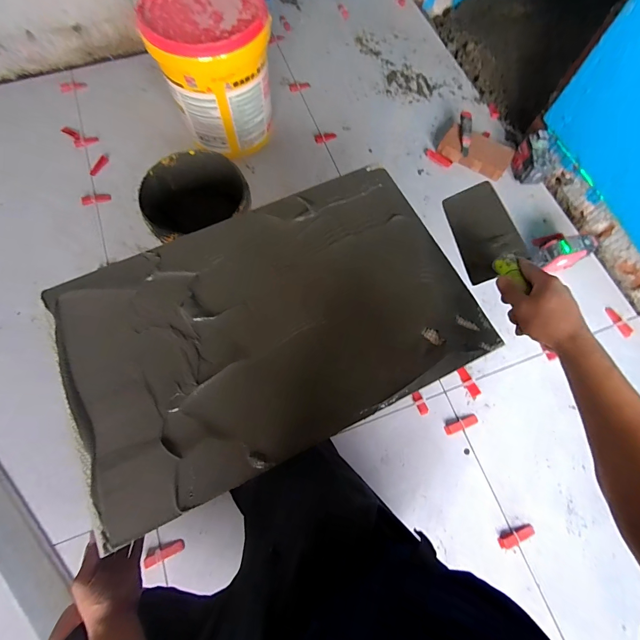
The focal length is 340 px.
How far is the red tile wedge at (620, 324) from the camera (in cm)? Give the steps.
Endpoints: (606, 307), (630, 336)
Real span ≈ 10.5 cm
Apparent span = √((630 − 606)² + (336 − 307)²) = 38 px
Depth = focal length × real span ÷ apparent span = 340 × 10.5 ÷ 38 = 93.9 cm
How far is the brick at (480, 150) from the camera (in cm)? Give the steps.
Endpoints: (442, 137), (508, 168)
Real span ≈ 23.8 cm
Apparent span = √((508 − 442)² + (168 − 137)²) = 73 px
Depth = focal length × real span ÷ apparent span = 340 × 23.8 ÷ 73 = 110.8 cm
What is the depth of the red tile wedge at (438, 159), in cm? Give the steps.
Endpoints: (425, 150), (451, 166)
Real span ≈ 10.1 cm
Apparent span = √((451 − 425)² + (166 − 150)²) = 31 px
Depth = focal length × real span ÷ apparent span = 340 × 10.1 ÷ 31 = 110.8 cm
